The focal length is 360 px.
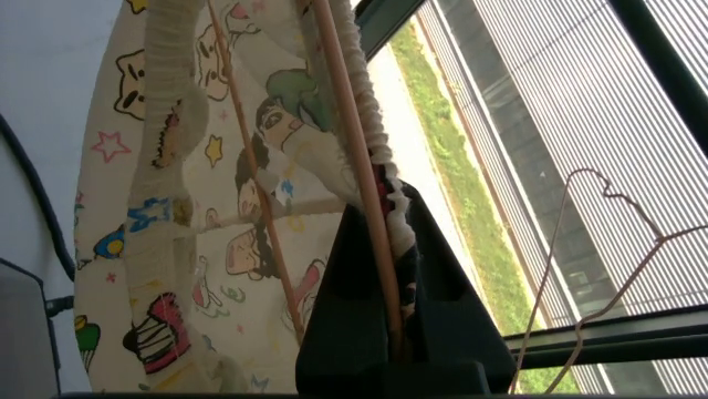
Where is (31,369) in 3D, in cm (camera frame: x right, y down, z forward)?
(-73.1, 38.3, 80.0)

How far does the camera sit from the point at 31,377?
795mm

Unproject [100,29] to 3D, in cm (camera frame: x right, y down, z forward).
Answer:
(-88.6, -60.1, 123.4)

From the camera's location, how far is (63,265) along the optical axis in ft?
3.000

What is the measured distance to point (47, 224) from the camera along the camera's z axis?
36.76 inches

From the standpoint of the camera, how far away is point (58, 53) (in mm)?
1127

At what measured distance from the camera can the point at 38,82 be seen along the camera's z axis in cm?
106.7

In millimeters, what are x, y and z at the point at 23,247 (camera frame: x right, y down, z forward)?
(-830, 118, 887)

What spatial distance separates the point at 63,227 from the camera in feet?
3.105

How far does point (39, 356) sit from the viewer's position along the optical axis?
0.814 metres

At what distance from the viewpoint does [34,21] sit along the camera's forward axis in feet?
3.703

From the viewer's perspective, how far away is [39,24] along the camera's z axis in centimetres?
113.4
